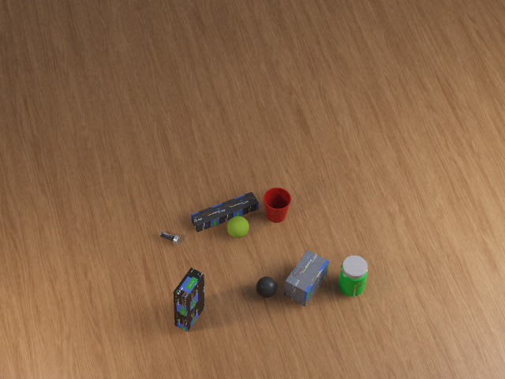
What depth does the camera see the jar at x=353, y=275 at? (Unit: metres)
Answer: 3.14 m
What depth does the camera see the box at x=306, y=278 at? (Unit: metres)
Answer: 3.17 m
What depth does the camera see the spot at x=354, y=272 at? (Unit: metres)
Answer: 3.15 m
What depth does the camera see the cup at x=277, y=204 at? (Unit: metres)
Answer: 3.38 m
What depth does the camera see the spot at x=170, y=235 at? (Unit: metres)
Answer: 3.30 m
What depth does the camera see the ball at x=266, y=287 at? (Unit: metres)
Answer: 3.17 m
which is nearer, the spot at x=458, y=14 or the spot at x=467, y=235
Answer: The spot at x=467, y=235
